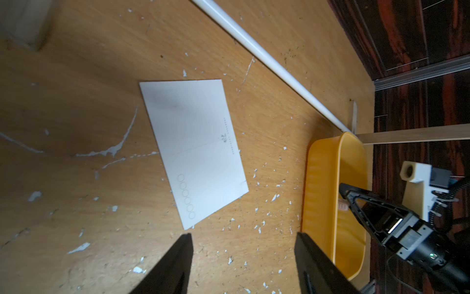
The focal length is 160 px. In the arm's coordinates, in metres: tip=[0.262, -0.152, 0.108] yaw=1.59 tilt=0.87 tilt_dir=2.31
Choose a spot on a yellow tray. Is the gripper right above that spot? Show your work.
Yellow tray: at (336, 160)
Where the gripper would land: (177, 206)
Gap right in the image ~ 0.236 m
Gap up in the image ~ 0.041 m
Image right, in the arm's axes = (cos(yaw), sin(yaw)) = (cos(1.59), sin(1.59)) = (-0.019, 1.000)
Image up, in the arm's axes = (-sin(yaw), cos(yaw)) = (-1.000, -0.019)
Move = gap right * image right + gap up * image up = 0.236 * (-0.019, 1.000) + 0.041 * (-1.000, -0.019) = (-0.045, 0.235) m
New position = tip + move = (0.262, -0.152) + (-0.045, 0.235) = (0.217, 0.083) m
Length of the move = sqrt((-0.045)**2 + 0.235**2) = 0.239 m
Lined up (within 0.02 m)? 0.239 >= 0.02, so no
